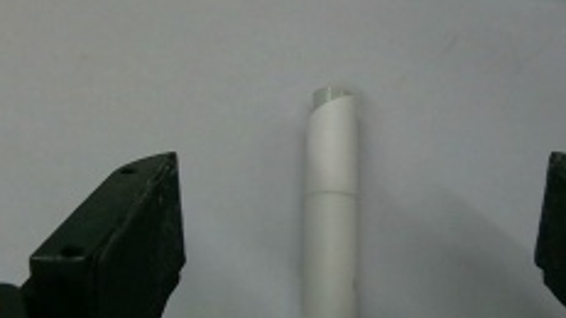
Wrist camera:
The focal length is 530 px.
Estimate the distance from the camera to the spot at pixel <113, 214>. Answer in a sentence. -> Seen from the camera, the spot at pixel <113, 214> lies at a depth of 7.5 centimetres.
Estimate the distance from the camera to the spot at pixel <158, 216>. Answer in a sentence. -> Seen from the camera, the spot at pixel <158, 216> lies at a depth of 8.5 centimetres.
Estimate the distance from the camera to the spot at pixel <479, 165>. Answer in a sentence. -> Seen from the camera, the spot at pixel <479, 165> lies at a depth of 13.1 centimetres.
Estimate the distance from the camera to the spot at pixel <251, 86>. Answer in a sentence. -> Seen from the camera, the spot at pixel <251, 86> lies at a depth of 14.8 centimetres.
